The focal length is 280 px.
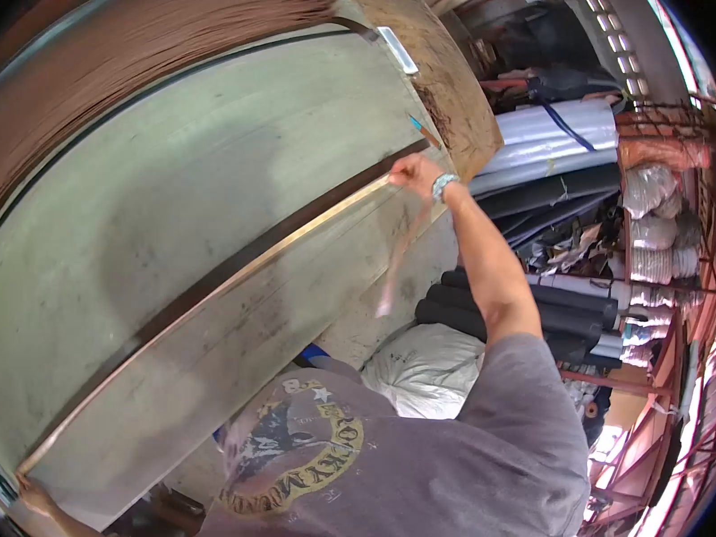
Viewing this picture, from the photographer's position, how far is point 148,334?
32.8cm

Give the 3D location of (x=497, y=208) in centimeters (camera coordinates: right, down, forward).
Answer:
(131.3, -56.9, 230.8)

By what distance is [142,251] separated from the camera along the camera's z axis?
329mm

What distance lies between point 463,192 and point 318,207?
269mm

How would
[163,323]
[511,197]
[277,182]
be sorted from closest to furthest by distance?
1. [163,323]
2. [277,182]
3. [511,197]

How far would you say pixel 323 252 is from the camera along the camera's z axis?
0.52 metres

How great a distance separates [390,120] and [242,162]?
384 millimetres

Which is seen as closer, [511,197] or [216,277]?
[216,277]

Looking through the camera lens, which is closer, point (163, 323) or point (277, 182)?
point (163, 323)

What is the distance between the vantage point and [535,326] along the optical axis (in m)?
0.30

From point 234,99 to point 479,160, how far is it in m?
0.86

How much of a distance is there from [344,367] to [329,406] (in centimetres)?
23.6

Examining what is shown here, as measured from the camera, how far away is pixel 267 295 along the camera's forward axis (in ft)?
1.50

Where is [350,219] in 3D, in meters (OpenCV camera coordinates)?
(-0.014, -0.101, 0.555)

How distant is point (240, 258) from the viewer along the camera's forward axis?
432 millimetres

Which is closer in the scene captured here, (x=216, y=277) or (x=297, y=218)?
(x=216, y=277)

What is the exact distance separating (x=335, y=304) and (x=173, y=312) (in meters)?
0.30

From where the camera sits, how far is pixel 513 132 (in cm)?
167.6

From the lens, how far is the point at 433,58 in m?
0.78

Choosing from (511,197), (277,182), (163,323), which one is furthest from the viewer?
(511,197)

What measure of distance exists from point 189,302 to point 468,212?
460 mm

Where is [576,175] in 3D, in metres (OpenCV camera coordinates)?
(1.690, -0.729, 1.523)

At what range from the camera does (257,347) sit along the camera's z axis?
443mm
